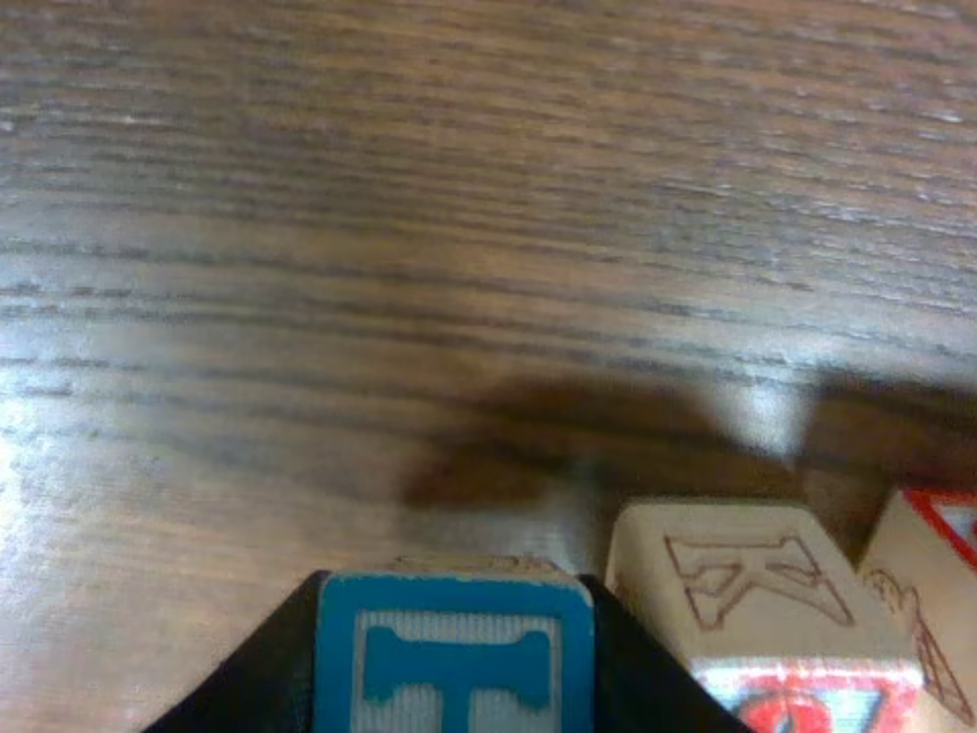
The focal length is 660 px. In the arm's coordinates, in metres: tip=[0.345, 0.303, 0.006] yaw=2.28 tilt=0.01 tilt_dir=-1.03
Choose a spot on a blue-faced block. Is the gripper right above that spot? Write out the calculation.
Blue-faced block: pixel (452, 652)
Going straight down, the gripper lands at: (449, 548)
Offset right in the picture ≈ 0.001 m
Offset up in the picture ≈ 0.014 m (measured in the arm's xy plane; from this camera angle, the point appears below the landing spot)
Picture right, in the arm's axes = (cos(yaw), sin(yaw)) = (cos(2.28), sin(2.28)) = (-0.651, 0.759)
Picture up, in the arm's axes = (-sin(yaw), cos(yaw)) = (-0.759, -0.651)
Move = offset right · picture right + offset up · picture up = 0.001 · (-0.651, 0.759) + 0.014 · (-0.759, -0.651) = (-0.011, -0.008) m
Goal = tip + move = (0.345, 0.303) + (-0.011, -0.008) = (0.334, 0.295) m
Distance to move = √((-0.011)² + (-0.008)²) = 0.014 m
Lined up (within 0.02 m)? 0.014 < 0.02, so yes
